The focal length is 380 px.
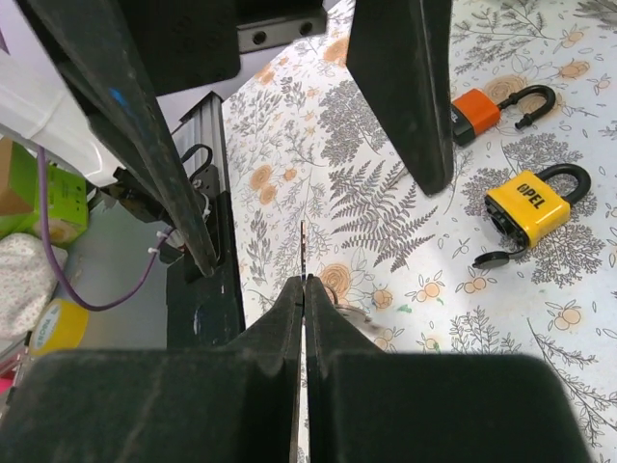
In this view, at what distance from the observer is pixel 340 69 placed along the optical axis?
520 millimetres

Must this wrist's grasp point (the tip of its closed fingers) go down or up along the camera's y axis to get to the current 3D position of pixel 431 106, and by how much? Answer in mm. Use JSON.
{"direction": "up", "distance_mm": 59}

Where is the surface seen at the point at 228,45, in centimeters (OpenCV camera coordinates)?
(-3.0, -7.1, 14.0)

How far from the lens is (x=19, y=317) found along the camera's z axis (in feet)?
2.411

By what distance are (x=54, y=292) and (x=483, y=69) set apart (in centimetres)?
86.0

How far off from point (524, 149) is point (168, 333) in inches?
17.60

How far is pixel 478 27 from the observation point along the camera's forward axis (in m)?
0.401

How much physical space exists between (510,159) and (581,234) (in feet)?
0.282

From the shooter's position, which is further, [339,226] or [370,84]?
[339,226]

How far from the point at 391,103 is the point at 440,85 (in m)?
0.022

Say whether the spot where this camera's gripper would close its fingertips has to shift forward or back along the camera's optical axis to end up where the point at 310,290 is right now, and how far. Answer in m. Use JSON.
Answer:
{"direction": "back", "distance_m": 0.026}

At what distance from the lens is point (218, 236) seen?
511mm

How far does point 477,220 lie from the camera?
307 mm

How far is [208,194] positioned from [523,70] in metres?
0.425

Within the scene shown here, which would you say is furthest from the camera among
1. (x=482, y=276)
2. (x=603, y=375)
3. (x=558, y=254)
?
(x=482, y=276)

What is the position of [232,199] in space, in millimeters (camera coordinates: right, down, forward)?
(-107, -51, 534)

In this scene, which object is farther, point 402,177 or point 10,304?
point 10,304

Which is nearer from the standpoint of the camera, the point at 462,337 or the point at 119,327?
the point at 462,337

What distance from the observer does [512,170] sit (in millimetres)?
309

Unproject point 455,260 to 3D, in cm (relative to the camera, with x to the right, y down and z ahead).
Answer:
(11.8, 2.0, 30.4)

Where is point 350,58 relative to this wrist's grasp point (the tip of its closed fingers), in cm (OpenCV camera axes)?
(1.8, -9.1, 0.3)

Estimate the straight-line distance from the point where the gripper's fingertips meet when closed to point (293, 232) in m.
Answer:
0.282

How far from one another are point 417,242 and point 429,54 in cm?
23.6

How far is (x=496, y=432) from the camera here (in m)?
0.030

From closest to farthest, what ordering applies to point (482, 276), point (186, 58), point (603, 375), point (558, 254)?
1. point (186, 58)
2. point (603, 375)
3. point (558, 254)
4. point (482, 276)

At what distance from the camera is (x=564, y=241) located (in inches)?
10.34

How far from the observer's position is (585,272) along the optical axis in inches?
9.72
